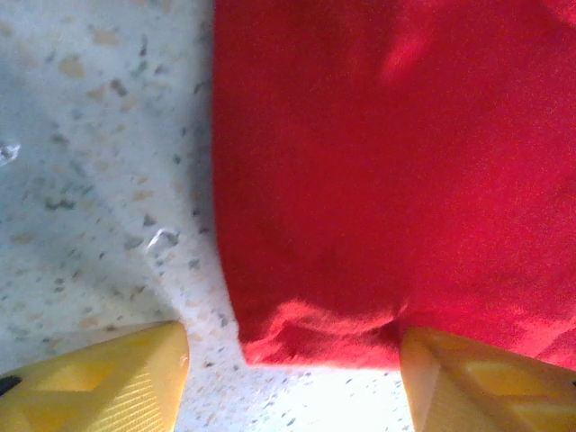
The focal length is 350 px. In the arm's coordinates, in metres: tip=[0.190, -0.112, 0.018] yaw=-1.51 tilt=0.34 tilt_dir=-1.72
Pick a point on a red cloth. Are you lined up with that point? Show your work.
Red cloth: at (394, 137)
Where the gripper would land: (286, 330)
Error right in the picture: about 0.027 m
Error up in the picture: about 0.051 m
Picture right, in the arm's axes = (cos(yaw), sin(yaw)) = (cos(-1.51), sin(-1.51)) = (0.061, -0.998)
Picture up, in the arm's axes = (-sin(yaw), cos(yaw)) = (0.998, 0.061)
Move = error right * picture right + error up * picture up = 0.027 * (0.061, -0.998) + 0.051 * (0.998, 0.061) = (0.053, -0.024) m
New position = tip + move = (0.190, -0.112) + (0.053, -0.024) = (0.243, -0.136) m
Distance to move = sqrt(0.053^2 + (-0.024)^2) = 0.058 m
Lined up (within 0.02 m)? 0.058 >= 0.02, so no
